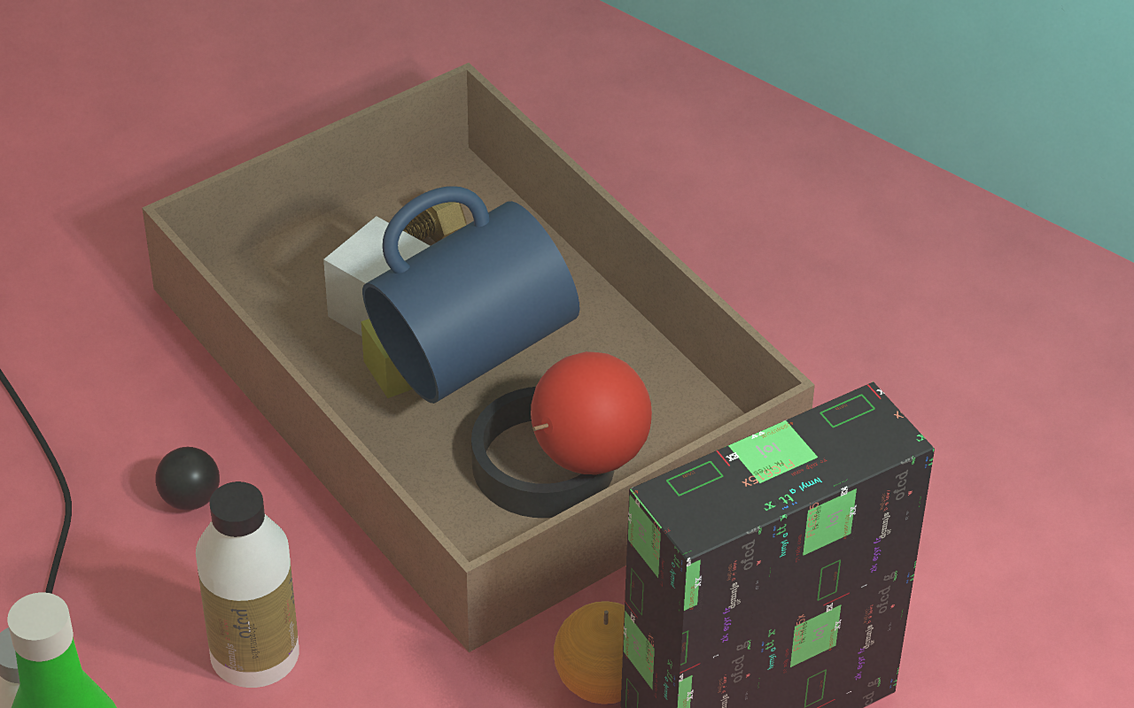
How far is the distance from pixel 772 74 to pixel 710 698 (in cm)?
63.3

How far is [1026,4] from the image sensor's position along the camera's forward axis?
1.754m

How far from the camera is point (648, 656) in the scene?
4.785 ft

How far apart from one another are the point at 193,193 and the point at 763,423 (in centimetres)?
41.7

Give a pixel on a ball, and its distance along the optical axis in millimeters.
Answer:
[187,478], 1636 millimeters

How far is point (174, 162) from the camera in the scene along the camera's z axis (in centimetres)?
189.1

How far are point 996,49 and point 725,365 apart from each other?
11.61 inches

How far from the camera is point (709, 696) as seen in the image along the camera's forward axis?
4.785ft

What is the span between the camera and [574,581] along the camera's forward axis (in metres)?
1.611

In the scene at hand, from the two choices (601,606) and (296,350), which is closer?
(601,606)

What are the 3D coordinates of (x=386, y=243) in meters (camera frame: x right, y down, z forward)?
(-0.111, -0.068, 1.635)

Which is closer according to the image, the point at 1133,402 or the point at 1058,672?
the point at 1058,672

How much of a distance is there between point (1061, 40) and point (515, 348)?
423 mm

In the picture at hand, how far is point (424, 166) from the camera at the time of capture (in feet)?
6.183

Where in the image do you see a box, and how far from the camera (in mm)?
(778,565), 1408 mm

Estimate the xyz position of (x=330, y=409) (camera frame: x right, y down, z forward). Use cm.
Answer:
(-14.4, 3.4, 162.2)

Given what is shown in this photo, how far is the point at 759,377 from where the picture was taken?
66.30 inches

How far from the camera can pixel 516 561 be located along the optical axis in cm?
155.8

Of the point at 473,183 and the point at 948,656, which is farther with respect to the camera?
the point at 473,183
